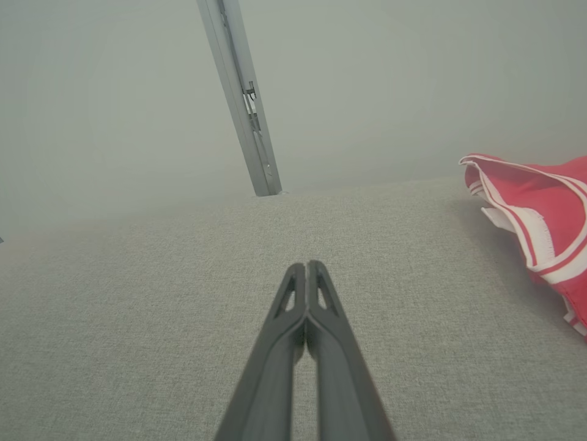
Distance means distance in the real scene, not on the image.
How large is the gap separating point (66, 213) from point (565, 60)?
4.380 feet

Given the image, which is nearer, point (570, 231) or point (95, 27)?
point (570, 231)

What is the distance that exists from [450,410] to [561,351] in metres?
0.087

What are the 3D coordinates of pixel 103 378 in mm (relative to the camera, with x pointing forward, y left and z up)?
(232, 152, -126)

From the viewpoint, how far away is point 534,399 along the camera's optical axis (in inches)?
6.31

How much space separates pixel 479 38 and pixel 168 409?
761 mm

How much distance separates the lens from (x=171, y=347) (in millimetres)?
245

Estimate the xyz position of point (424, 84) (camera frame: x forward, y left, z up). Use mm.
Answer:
(643, -275, 284)

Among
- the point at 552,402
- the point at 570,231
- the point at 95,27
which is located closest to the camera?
the point at 552,402

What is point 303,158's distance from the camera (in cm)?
77.0

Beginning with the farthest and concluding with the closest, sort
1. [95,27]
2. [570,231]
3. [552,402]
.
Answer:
[95,27] → [570,231] → [552,402]

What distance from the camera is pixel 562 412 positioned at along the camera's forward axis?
0.498 feet

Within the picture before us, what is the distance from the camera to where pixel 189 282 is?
1.034 ft

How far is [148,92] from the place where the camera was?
28.72 inches

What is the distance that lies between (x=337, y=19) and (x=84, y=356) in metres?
0.677

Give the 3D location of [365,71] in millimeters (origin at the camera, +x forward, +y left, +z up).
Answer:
(650, -152, 312)

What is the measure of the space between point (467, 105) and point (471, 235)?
18.81 inches

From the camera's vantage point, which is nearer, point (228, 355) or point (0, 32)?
point (228, 355)

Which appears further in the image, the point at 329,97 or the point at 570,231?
the point at 329,97

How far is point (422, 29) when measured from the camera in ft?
1.955

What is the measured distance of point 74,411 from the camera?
0.213 meters

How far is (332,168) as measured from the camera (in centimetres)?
77.0

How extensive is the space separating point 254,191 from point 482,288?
2.159 feet
